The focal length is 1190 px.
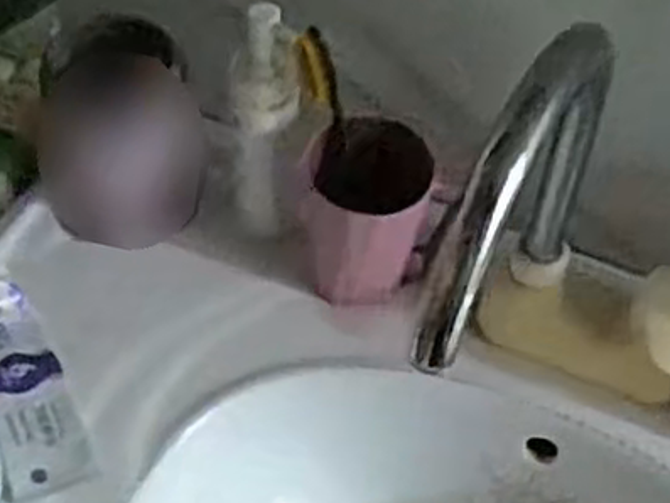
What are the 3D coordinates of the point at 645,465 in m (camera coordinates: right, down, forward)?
(0.194, 0.133, 0.734)

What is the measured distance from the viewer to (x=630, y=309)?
0.718 metres

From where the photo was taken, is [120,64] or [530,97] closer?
[530,97]

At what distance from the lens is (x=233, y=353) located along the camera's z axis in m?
0.749

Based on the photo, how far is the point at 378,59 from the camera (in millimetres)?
714

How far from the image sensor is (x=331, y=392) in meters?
0.749

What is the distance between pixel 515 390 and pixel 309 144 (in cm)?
20.9

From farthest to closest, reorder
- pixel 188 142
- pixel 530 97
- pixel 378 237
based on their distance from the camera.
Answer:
1. pixel 188 142
2. pixel 378 237
3. pixel 530 97

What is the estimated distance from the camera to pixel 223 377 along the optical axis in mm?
740

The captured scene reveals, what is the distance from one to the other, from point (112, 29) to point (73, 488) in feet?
0.889

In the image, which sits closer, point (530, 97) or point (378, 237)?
point (530, 97)

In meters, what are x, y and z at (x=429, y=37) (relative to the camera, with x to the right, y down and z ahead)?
(0.055, -0.124, 0.703)

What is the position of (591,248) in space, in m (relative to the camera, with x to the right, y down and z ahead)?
(0.155, -0.001, 0.716)

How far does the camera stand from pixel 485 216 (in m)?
0.477

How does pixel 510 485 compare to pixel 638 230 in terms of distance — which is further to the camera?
pixel 510 485

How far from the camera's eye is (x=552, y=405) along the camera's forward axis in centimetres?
75.9

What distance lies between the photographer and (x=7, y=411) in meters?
0.700

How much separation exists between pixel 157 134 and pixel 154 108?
1.7 centimetres

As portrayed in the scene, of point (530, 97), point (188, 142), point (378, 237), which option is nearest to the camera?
point (530, 97)

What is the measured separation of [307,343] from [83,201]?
0.166m

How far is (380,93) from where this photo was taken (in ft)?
2.350

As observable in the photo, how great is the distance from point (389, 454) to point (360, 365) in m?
0.067

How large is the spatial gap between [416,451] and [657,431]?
156mm
